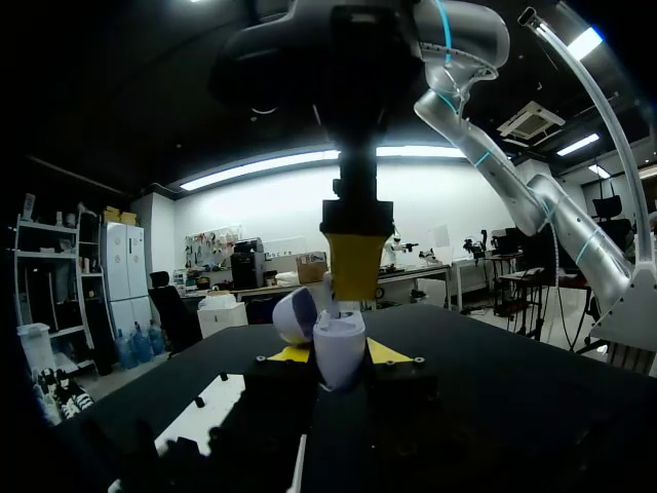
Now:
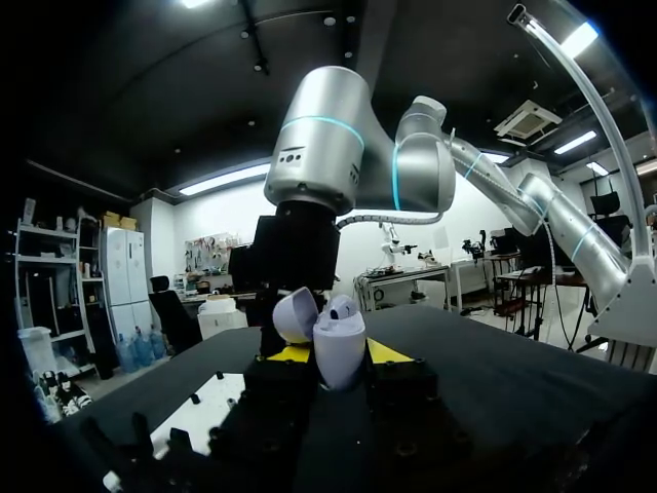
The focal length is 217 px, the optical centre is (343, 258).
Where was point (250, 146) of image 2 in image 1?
[252, 141]
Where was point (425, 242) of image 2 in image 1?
[426, 241]
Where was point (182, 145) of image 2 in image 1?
[183, 140]
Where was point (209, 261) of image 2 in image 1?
[210, 256]
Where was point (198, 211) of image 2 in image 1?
[199, 206]
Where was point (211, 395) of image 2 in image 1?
[216, 398]
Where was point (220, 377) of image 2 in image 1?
[224, 378]
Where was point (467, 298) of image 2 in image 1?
[467, 297]
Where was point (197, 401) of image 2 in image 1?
[201, 404]
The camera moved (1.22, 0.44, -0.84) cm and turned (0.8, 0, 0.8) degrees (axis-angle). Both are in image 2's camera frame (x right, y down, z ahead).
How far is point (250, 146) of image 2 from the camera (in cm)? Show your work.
In image 1: (252, 141)
Lens distortion: too large to triangulate
Depth by eye ≈ 283.8 cm
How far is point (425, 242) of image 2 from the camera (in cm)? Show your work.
In image 1: (426, 241)
Lens distortion: small
Corrected for the turn = (426, 241) rotated by (-0.8, 0, -0.8) degrees = (426, 243)
Shift in x = 426 - 425 = 1 px, too small to triangulate
Depth by eye ≈ 314.2 cm
